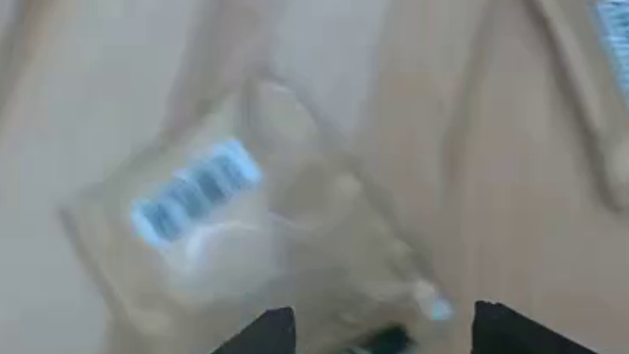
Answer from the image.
Looking at the image, how far left or right of the fingertips is the packet at (232, 227)? Answer in mm. 33 millimeters to the left
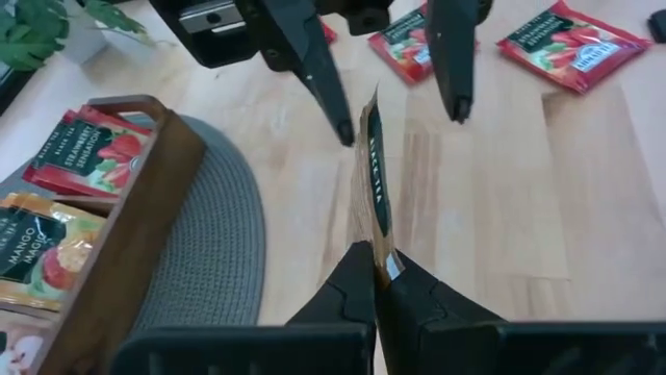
Looking at the image, how far left or right of the fingertips is the red tea packet at (569, 47)? Answer in mm. 156 millimeters to the right
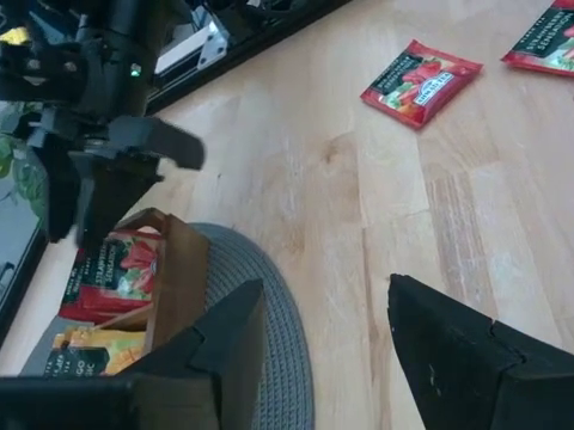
Looking at the image, how far left or right of the fingertips is the red strawberry packet at (426, 75)? Answer in mm. 97 millimeters to the right
